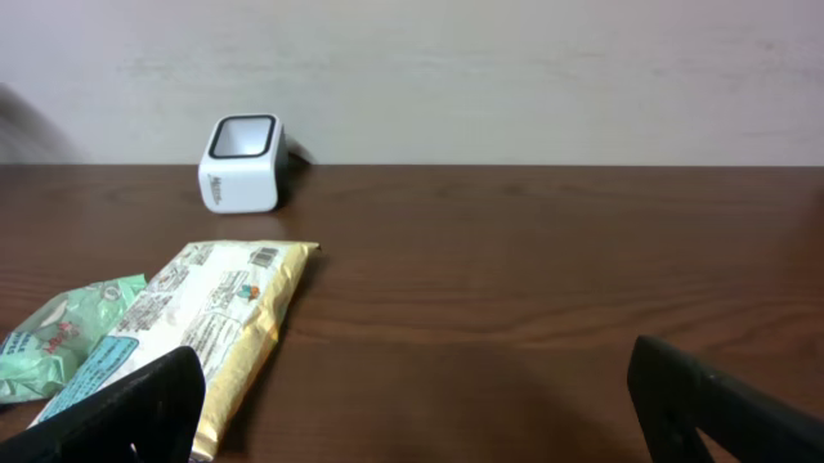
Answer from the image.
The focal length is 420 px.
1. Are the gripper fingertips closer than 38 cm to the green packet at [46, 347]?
Yep
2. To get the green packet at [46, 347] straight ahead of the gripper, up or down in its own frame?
Down
